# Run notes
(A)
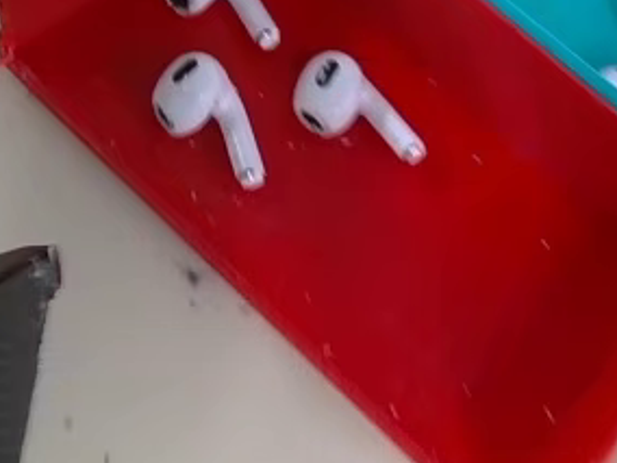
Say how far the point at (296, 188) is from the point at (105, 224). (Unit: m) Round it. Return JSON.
{"estimate_m": 0.05}

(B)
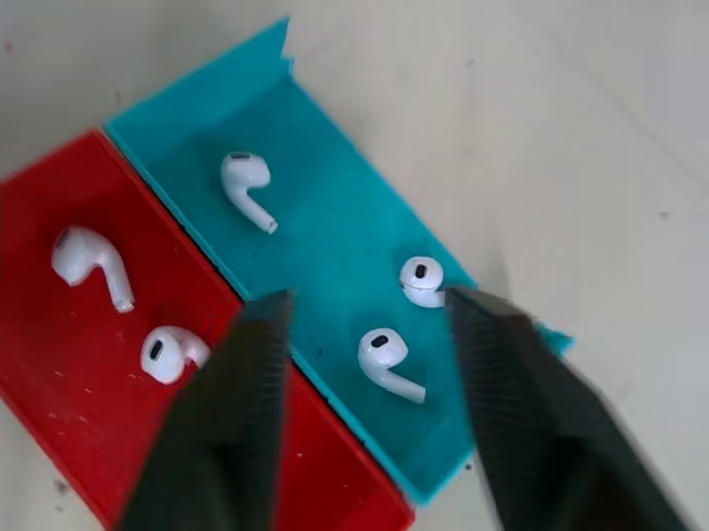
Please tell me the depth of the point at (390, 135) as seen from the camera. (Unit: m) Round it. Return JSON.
{"estimate_m": 0.23}

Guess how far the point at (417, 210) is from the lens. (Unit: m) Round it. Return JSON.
{"estimate_m": 0.22}

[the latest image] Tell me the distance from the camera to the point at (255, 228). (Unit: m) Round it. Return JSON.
{"estimate_m": 0.19}

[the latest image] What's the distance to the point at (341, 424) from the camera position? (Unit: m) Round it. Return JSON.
{"estimate_m": 0.16}

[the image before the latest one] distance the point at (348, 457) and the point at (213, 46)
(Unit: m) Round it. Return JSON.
{"estimate_m": 0.11}

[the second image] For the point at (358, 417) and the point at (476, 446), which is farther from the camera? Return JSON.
{"estimate": "point at (358, 417)"}

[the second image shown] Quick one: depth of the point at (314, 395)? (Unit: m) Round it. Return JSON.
{"estimate_m": 0.16}

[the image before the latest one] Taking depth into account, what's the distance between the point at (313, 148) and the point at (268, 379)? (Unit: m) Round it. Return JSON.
{"estimate_m": 0.06}

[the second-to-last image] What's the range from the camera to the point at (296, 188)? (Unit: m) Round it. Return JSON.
{"estimate_m": 0.21}

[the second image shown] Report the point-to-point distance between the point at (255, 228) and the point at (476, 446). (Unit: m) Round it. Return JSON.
{"estimate_m": 0.14}

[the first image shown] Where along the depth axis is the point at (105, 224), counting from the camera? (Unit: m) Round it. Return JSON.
{"estimate_m": 0.21}

